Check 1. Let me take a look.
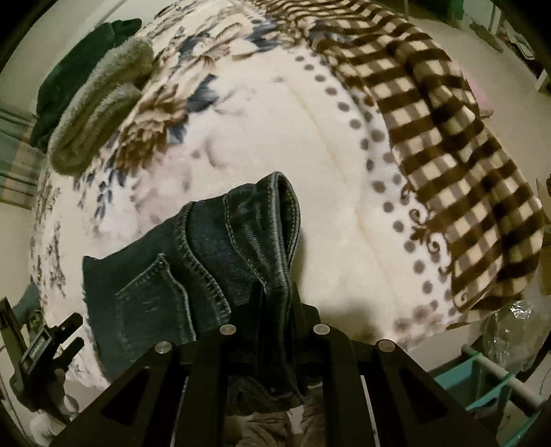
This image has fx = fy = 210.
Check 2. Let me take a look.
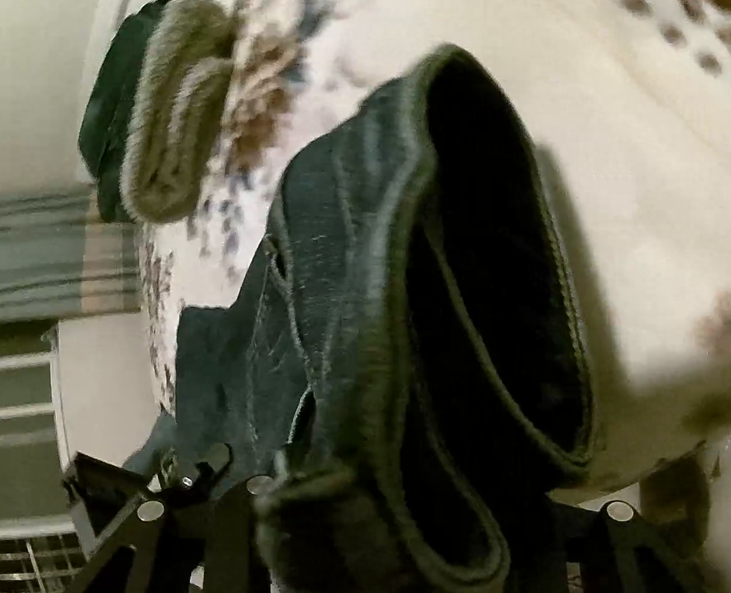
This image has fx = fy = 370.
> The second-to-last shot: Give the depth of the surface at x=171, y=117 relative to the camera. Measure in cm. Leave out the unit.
21.9
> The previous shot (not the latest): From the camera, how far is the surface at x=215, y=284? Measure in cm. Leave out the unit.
12.3
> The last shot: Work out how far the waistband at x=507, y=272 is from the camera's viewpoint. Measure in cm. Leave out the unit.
10.0
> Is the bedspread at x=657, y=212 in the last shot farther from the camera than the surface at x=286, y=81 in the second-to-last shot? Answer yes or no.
No
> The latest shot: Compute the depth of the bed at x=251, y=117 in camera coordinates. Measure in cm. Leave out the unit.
31.5
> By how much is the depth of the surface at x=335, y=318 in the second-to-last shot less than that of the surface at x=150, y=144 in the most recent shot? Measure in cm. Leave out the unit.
21.0
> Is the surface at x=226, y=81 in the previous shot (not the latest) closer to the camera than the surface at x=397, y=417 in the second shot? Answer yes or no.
No
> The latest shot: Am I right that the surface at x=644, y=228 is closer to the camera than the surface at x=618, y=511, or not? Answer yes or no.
No
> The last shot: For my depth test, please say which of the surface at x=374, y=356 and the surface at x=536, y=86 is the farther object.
surface at x=536, y=86
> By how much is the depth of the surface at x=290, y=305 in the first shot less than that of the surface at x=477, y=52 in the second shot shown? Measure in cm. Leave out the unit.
4.2
